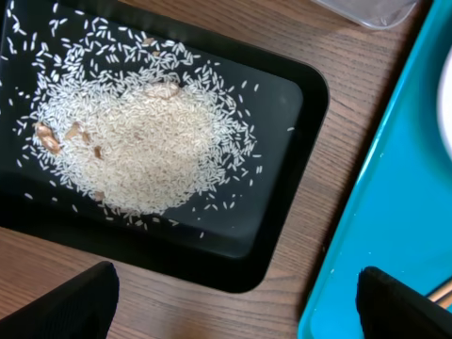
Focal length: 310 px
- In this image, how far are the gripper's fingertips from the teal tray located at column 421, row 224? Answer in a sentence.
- The separation between the fingertips and the teal tray measures 9.6 inches.
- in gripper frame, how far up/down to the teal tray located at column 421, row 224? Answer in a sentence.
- For the arm to point straight at the teal tray located at column 421, row 224, its up/down shift in the gripper frame is 3.6 inches down.
